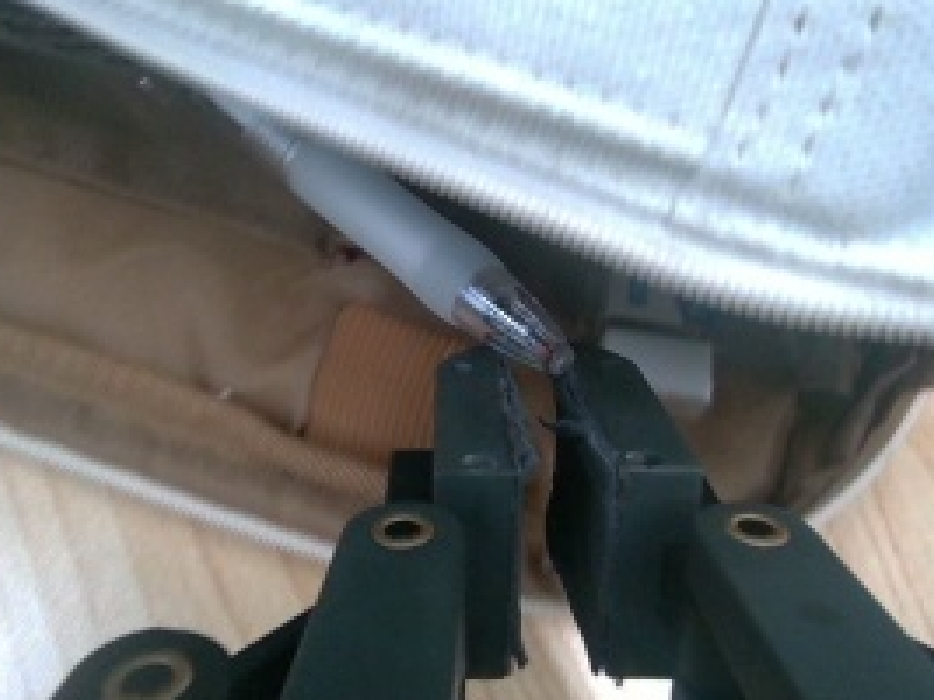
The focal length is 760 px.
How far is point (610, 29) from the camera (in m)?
0.065
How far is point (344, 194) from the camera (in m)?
0.116
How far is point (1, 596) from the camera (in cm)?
12.5
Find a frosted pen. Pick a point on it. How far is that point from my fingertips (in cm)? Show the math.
Where the fingertips would meet: pixel (524, 407), depth ~ 11.2 cm
Frosted pen: pixel (407, 243), depth ~ 10.9 cm
Forward = object depth - fingertip depth = 10.9 - 11.2 = -0.3 cm
Right of the fingertips ~ -1.7 cm
Down from the fingertips ~ -2.4 cm
Total distance = sqrt(forward**2 + right**2 + down**2) = sqrt((-0.3)**2 + (-1.7)**2 + (-2.4)**2) = 3.0 cm
